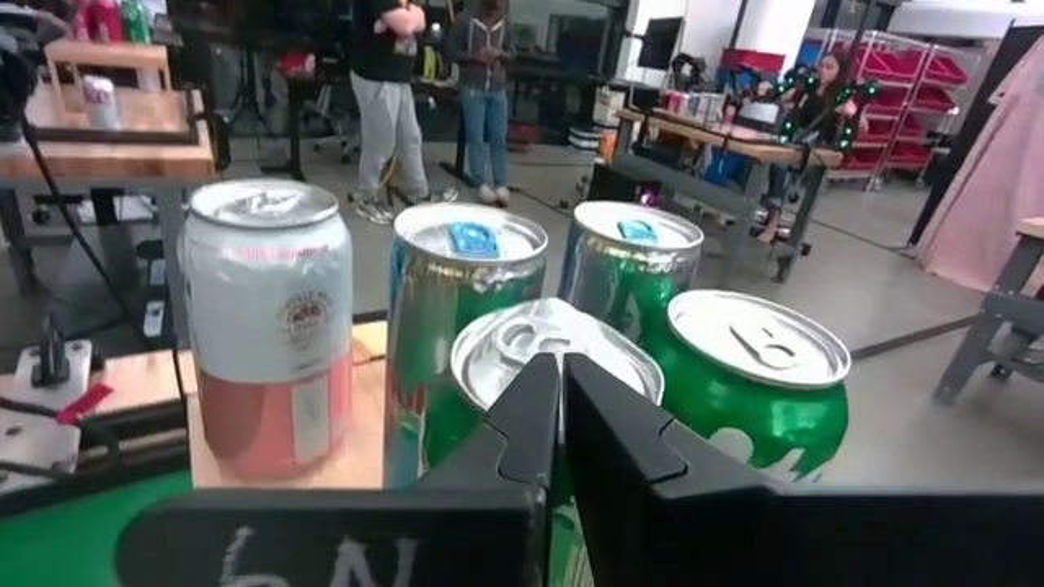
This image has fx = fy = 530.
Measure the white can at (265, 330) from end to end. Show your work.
Real size ≈ 12.9 cm
Endpoints: (265, 180), (265, 476)
Apparent size = 476 − 180 = 296 px
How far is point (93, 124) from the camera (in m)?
1.267
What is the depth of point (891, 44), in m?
5.142
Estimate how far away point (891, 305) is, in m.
3.138
